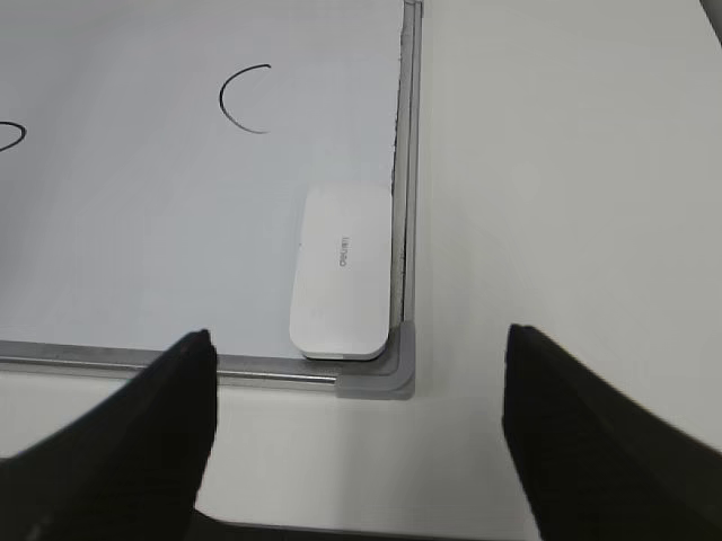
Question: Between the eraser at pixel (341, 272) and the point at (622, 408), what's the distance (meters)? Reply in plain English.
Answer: Around 0.274 m, point to point.

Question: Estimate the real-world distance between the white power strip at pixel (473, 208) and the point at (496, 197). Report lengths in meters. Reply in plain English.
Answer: I don't see any white power strip in this image.

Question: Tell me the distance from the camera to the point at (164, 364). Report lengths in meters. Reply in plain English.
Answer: The depth is 0.100 m.

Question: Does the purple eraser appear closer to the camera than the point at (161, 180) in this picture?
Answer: I don't see any purple eraser in this image.

